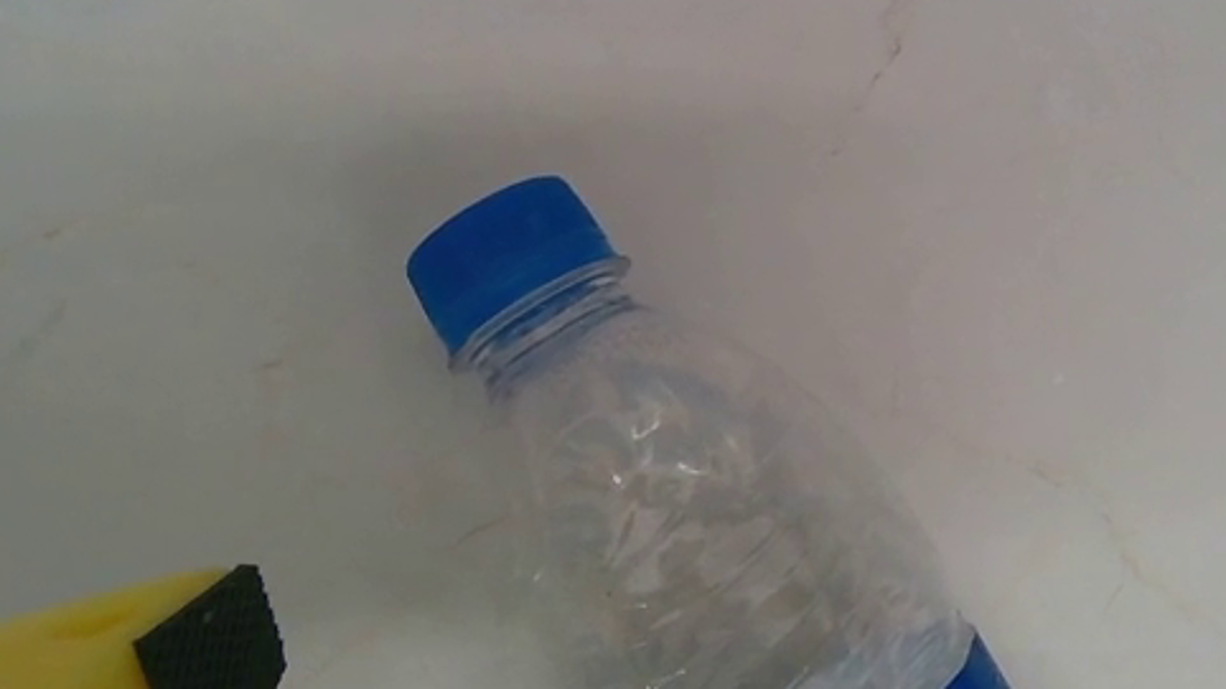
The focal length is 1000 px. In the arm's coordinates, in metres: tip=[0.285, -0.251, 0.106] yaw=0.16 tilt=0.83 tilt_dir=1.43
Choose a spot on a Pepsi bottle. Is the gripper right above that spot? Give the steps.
Pepsi bottle: at (743, 603)
Going straight down, the gripper lands at: (651, 608)
Error right in the image ≈ 0.013 m
Error up in the image ≈ 0.000 m
Image right, in the arm's axes = (cos(yaw), sin(yaw)) = (cos(0.16), sin(0.16)) = (0.987, 0.159)
Image up, in the arm's axes = (-sin(yaw), cos(yaw)) = (-0.159, 0.987)
Move = error right × image right + error up × image up = 0.013 × (0.987, 0.159) + 0.000 × (-0.159, 0.987) = (0.013, 0.002) m
Target = tip + move = (0.285, -0.251) + (0.013, 0.002) = (0.298, -0.249) m
Distance to move = √(0.013² + 0.002²) = 0.013 m
Lined up (within 0.02 m)? 0.013 < 0.02, so yes
